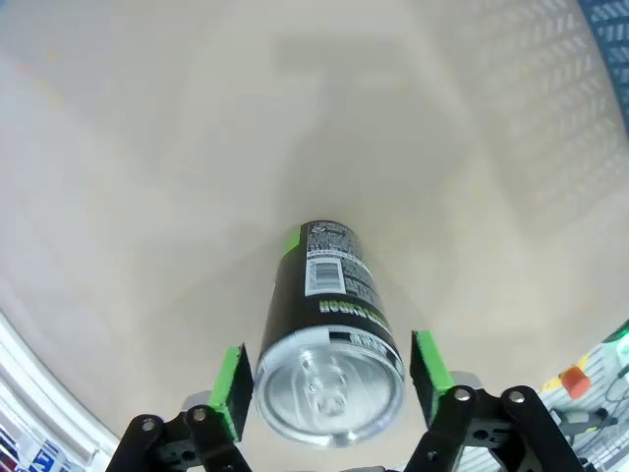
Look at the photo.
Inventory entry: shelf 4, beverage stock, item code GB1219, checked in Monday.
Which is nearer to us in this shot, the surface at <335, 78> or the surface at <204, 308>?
surface at <335, 78>
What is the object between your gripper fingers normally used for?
It is normally used for holding a drink.
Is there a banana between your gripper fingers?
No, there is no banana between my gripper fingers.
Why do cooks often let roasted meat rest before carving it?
Resting helps the meat keep more of its juices when it is cut.
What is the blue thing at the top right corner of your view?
It is a blue plastic item with a pattern of holes, like part of a basket.
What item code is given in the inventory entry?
The item code is GB1219.
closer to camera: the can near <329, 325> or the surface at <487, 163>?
can near <329, 325>
